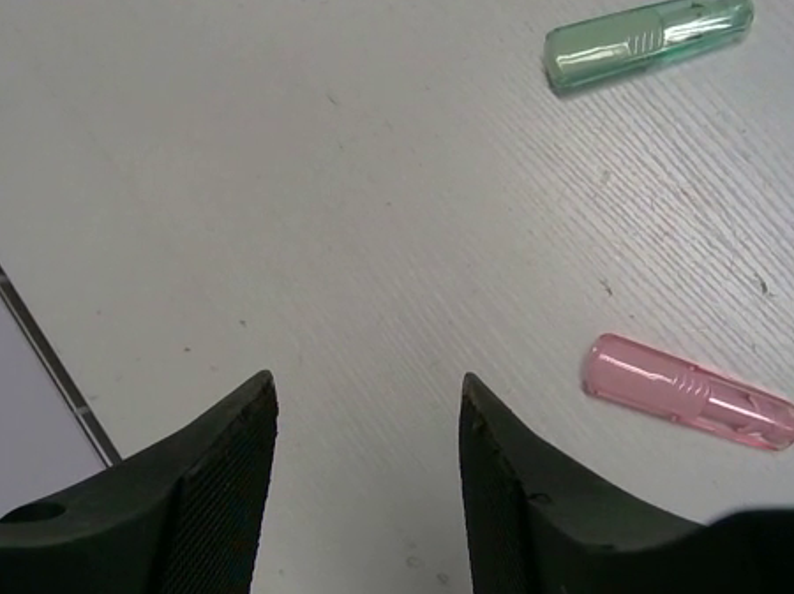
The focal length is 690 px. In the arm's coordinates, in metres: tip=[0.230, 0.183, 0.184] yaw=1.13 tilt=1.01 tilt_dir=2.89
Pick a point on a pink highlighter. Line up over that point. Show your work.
Pink highlighter: at (629, 372)
Spot straight below the gripper: (490, 383)
Error right in the picture: about 0.060 m
Error up in the picture: about 0.005 m
Picture right, in the arm's axes = (cos(yaw), sin(yaw)) = (cos(1.13), sin(1.13)) = (0.427, 0.904)
Picture up, in the arm's axes = (-sin(yaw), cos(yaw)) = (-0.904, 0.427)
Move = error right * picture right + error up * picture up = 0.060 * (0.427, 0.904) + 0.005 * (-0.904, 0.427) = (0.021, 0.056) m
New position = tip + move = (0.230, 0.183) + (0.021, 0.056) = (0.251, 0.239) m
Length of the move = sqrt(0.021^2 + 0.056^2) = 0.060 m
Lined up before moving (within 0.02 m)? 0.060 >= 0.02, so no
